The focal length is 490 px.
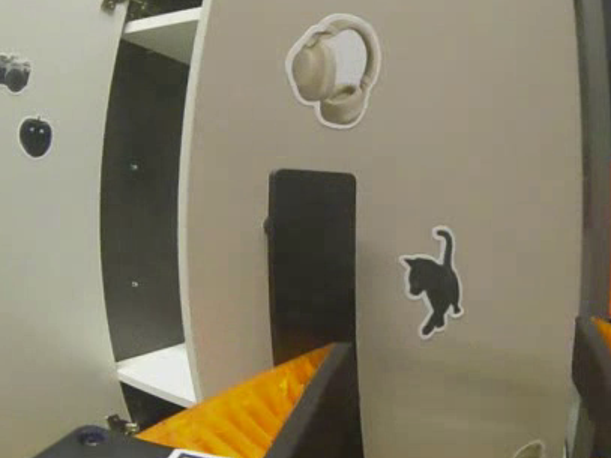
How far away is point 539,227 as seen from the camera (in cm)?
25.0

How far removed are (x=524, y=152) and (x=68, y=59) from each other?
45.8 centimetres

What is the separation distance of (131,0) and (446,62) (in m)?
0.45

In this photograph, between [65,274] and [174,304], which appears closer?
[65,274]

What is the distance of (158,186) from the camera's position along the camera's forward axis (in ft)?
2.05

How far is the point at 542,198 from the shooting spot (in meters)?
0.25

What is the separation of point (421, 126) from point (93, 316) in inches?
18.88

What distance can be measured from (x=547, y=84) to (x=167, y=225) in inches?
21.17

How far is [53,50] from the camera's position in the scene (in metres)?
0.42

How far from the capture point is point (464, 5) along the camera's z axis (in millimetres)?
212

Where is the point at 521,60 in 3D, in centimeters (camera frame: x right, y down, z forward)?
(11.9, -10.6, 23.3)

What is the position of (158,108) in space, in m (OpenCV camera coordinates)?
(-0.201, -0.165, 0.598)

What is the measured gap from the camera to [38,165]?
0.44 m

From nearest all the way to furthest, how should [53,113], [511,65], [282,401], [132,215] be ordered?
[282,401], [511,65], [53,113], [132,215]

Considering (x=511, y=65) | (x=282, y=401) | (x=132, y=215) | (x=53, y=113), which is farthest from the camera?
(x=132, y=215)

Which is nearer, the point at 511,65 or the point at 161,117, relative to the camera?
the point at 511,65

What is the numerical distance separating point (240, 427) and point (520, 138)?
0.21 meters

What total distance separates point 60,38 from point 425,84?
0.41 metres

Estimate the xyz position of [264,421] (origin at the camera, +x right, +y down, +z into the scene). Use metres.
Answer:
(-0.014, 0.056, 0.116)

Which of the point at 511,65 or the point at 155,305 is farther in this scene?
the point at 155,305

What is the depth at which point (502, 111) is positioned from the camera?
0.755ft

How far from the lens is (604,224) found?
25.7 cm

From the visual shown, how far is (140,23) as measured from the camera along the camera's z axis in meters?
0.49
